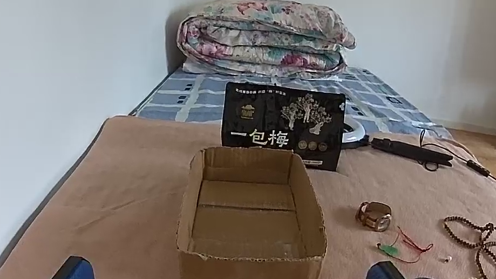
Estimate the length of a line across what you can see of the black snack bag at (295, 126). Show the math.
Real size ≈ 23.3 cm
Opposite edges: (223, 118), (341, 132)
Size in the image = √((341 − 223)² + (132 − 118)²) = 119 px
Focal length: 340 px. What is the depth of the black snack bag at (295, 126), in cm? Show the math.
Distance from the camera = focal length × real size ÷ size in the image = 340 × 23.3 ÷ 119 = 66.6 cm
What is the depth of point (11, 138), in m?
0.421
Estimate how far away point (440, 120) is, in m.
1.877
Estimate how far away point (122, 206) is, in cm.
51.1
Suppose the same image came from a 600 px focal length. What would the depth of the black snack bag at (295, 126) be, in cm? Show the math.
Distance from the camera = focal length × real size ÷ size in the image = 600 × 23.3 ÷ 119 = 117.5 cm
